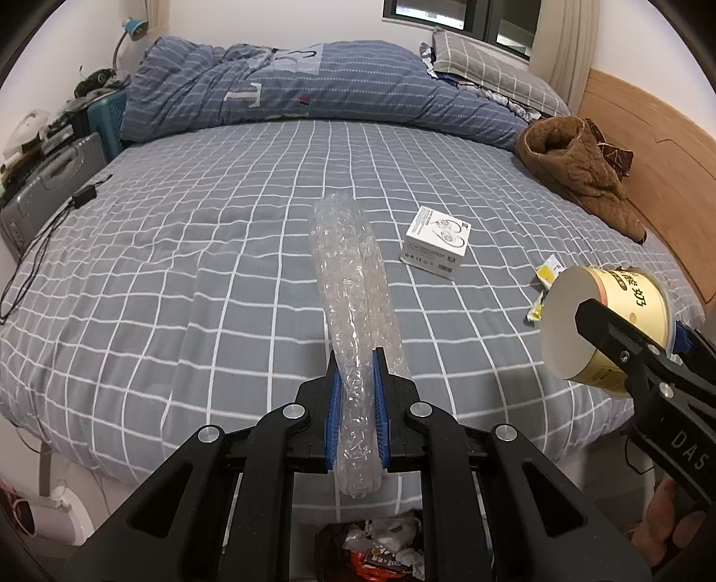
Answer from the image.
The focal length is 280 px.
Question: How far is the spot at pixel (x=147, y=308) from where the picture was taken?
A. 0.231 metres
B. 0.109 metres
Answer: A. 0.231 metres

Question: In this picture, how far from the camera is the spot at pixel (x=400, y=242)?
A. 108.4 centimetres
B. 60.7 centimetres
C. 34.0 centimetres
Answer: C. 34.0 centimetres

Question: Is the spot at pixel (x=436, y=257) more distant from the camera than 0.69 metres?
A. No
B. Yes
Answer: A. No

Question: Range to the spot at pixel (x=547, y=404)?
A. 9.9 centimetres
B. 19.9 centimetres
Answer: B. 19.9 centimetres

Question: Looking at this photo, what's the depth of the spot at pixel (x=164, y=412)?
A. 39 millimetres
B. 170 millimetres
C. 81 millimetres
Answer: B. 170 millimetres

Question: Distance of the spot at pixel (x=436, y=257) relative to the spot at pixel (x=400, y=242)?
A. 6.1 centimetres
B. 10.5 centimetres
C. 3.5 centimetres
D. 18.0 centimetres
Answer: A. 6.1 centimetres

